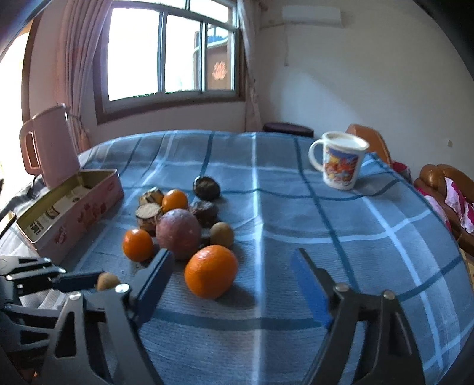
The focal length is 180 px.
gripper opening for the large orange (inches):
1.5
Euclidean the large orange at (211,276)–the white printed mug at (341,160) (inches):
11.6
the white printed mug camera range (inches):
11.0
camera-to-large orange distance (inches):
4.9
